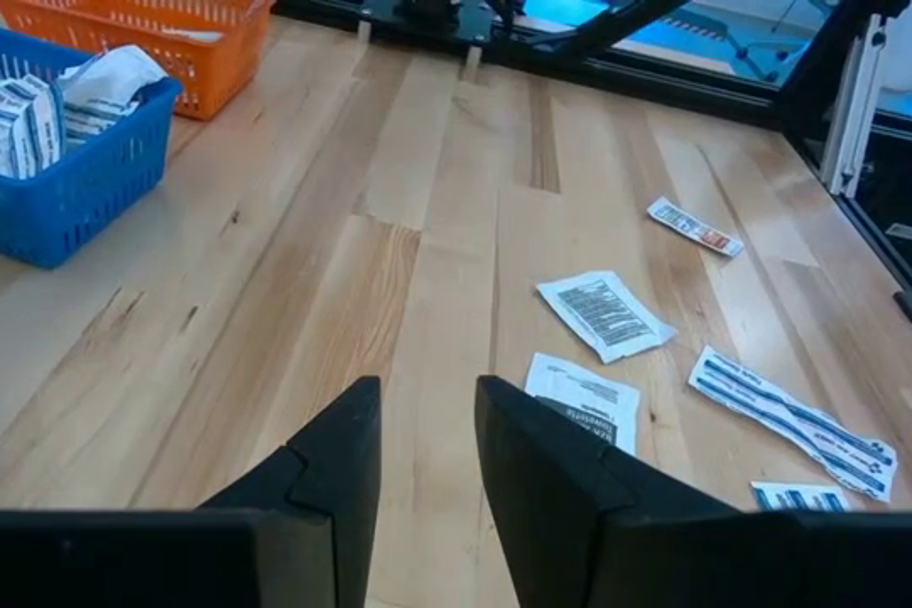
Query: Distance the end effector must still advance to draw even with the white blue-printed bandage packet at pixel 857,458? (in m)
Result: 0.120 m
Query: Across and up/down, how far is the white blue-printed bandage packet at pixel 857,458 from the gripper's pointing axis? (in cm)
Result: 21.3 cm right, 9.8 cm down
